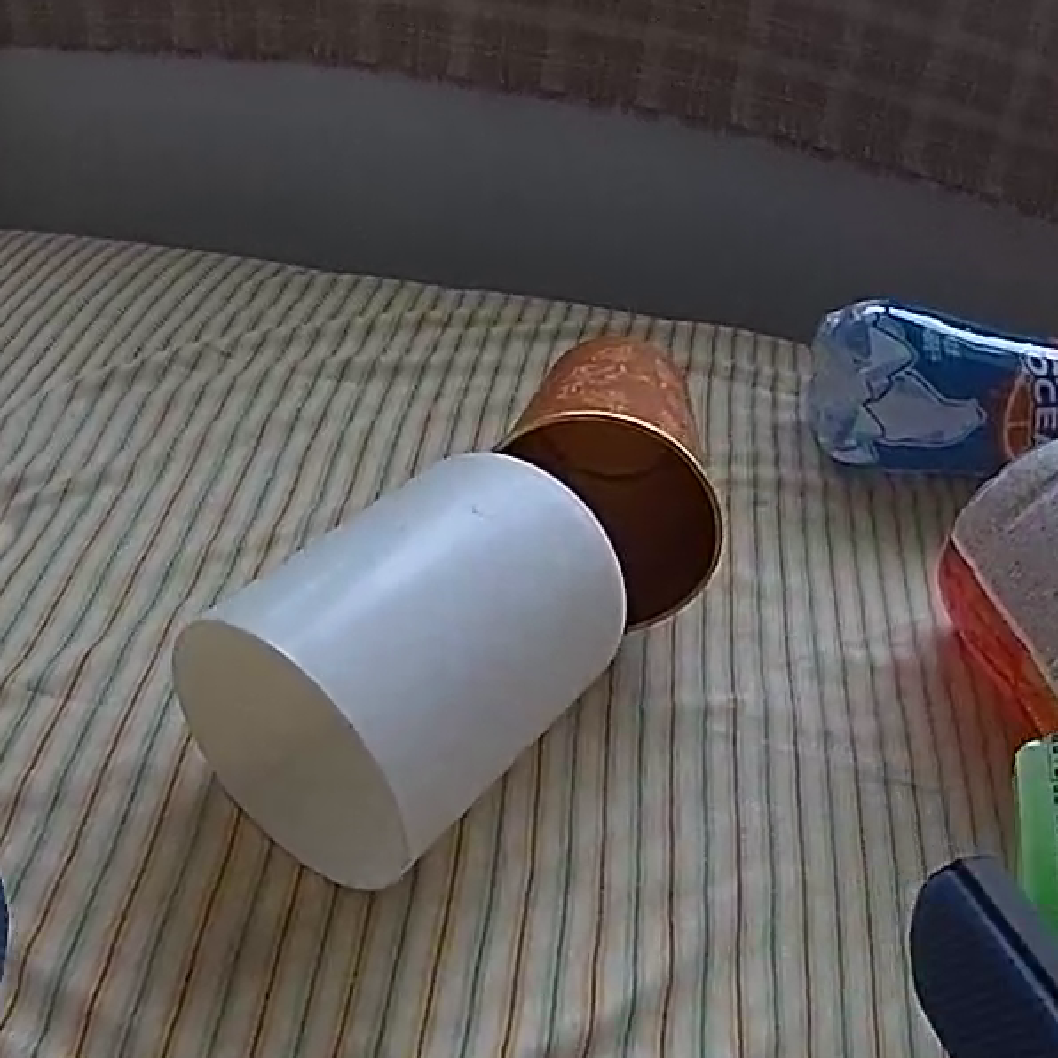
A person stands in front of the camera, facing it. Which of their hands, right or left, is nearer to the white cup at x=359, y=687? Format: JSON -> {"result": "right"}
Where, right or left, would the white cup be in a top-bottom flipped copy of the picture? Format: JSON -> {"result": "left"}
